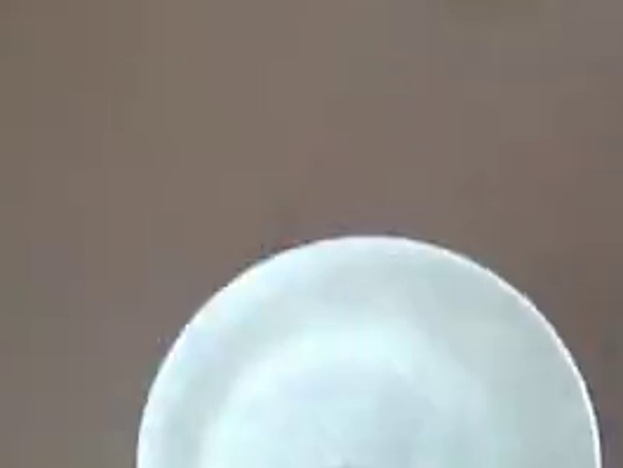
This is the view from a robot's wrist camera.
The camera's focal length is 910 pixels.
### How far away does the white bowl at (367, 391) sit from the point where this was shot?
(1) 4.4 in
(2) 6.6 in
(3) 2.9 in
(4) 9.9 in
4

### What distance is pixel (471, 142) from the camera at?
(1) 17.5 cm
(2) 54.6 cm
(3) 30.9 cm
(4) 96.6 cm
3

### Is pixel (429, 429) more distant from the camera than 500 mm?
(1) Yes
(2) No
2

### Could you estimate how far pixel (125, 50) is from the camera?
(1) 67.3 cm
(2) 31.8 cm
2

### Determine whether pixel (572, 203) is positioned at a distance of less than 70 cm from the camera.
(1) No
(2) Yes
2

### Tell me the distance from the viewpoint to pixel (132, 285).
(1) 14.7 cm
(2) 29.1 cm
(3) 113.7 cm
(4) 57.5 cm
2

